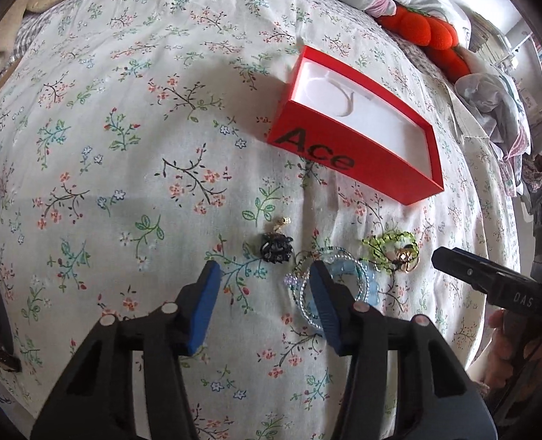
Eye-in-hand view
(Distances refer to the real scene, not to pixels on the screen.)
The estimated distance from pixel (104, 250) to pixel (180, 172) is 8.0 cm.
Along the camera's viewing axis, pixel (205, 189) is 15.3 cm out.
In this image, the depth of pixel (354, 153) is roughly 16.5 cm.
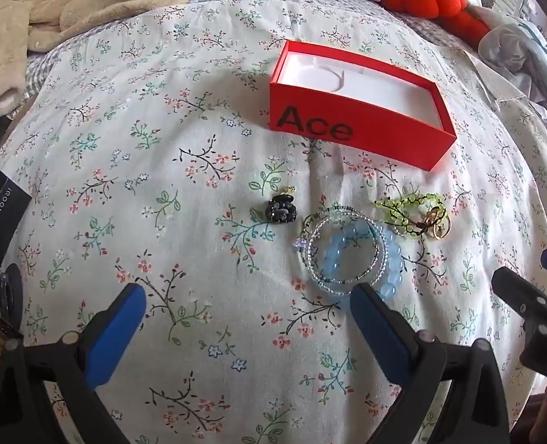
The estimated distance from pixel (179, 126) to pixel (77, 245) is 15.1 cm.
Along the camera's viewing axis, pixel (227, 84) is 24.6 cm out.
In this image, the depth of pixel (197, 356) is roughly 13.7 cm.
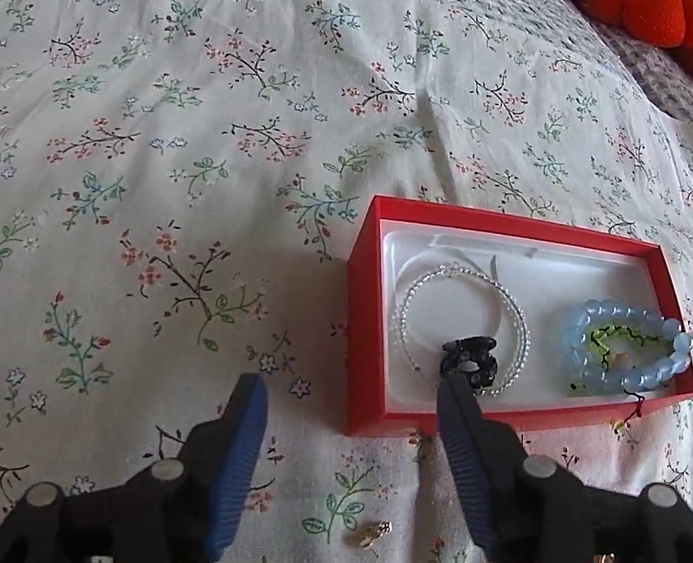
The estimated distance from pixel (126, 499) to pixel (104, 431) is 10.9 cm.
Along the camera's viewing axis, pixel (313, 57) is 31.0 cm out.
In this image, the depth of pixel (126, 499) is roughly 6.6 cm.
